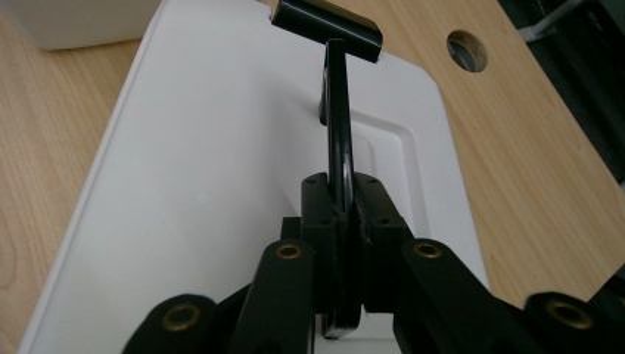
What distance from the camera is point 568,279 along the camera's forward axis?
290 millimetres

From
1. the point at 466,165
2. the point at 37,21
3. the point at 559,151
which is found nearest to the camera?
the point at 37,21

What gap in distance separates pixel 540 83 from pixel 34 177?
0.462 m

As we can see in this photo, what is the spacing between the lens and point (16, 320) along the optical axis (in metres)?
0.173

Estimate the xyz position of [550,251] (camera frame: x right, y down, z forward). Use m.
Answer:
(0.219, 0.069, 0.292)

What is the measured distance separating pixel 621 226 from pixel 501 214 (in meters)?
0.157

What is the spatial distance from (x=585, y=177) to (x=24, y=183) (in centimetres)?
48.0

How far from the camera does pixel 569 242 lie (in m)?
0.302

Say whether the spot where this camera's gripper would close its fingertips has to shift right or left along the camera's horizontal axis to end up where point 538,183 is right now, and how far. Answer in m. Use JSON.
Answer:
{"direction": "right", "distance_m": 0.212}

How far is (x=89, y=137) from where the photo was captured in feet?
0.670

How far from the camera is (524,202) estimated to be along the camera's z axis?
29.9 cm

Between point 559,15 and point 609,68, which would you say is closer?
point 559,15

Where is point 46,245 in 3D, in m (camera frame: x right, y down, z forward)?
(-0.154, 0.040, 0.184)

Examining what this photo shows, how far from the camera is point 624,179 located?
1.349 meters

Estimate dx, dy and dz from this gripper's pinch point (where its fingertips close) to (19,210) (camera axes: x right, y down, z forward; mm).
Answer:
(-178, 13, 72)

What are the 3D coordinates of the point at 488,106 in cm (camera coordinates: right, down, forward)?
(17.7, -7.0, 31.9)

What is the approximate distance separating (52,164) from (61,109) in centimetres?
3.6

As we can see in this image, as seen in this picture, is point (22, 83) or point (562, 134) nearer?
point (22, 83)

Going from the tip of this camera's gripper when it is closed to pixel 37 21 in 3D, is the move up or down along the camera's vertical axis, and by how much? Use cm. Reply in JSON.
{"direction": "up", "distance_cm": 9.5}

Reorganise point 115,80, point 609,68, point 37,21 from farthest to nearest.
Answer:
point 609,68 > point 115,80 > point 37,21

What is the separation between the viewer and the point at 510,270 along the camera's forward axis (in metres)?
0.274

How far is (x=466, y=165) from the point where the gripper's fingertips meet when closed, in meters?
0.222

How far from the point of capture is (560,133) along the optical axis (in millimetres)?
340

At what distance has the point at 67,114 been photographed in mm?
204

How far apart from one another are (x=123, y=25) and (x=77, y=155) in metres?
0.091

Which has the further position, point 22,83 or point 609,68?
point 609,68

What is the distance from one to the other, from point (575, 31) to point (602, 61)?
0.628ft
